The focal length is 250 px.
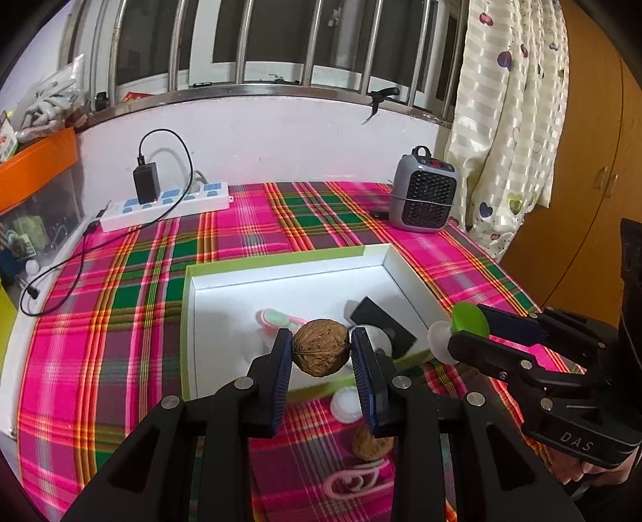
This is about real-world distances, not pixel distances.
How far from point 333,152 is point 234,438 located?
0.573m

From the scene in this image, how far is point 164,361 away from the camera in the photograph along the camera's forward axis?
0.596 feet

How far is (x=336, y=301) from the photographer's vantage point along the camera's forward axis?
26.6 cm

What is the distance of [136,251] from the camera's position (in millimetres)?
289

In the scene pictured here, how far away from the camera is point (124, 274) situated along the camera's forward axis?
9.90 inches

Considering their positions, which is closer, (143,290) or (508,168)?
(143,290)

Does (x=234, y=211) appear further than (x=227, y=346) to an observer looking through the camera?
Yes

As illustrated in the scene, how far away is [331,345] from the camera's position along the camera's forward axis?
4.30 inches

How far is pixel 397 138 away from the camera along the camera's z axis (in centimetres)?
54.6

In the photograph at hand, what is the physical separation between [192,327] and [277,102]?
0.446 meters

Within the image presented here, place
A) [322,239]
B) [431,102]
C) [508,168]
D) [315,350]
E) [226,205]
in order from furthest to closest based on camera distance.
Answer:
[431,102] → [508,168] → [226,205] → [322,239] → [315,350]

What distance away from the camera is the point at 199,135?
1.296ft

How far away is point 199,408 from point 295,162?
1.742ft

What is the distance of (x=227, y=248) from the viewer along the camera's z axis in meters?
0.314

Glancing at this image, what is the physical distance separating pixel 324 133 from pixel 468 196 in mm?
488

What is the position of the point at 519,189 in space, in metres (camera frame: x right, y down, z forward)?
(0.657, -0.274, 0.583)

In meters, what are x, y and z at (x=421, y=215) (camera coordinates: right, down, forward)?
(0.169, -0.097, 0.384)

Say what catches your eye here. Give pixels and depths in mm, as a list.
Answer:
- black charger (147,182): 325 mm
- walnut (320,347): 108 mm
- plaid cloth (120,321): 200 mm
- white power strip (165,203): 351 mm
- black card (381,321): 222 mm
- box (289,264): 271 mm
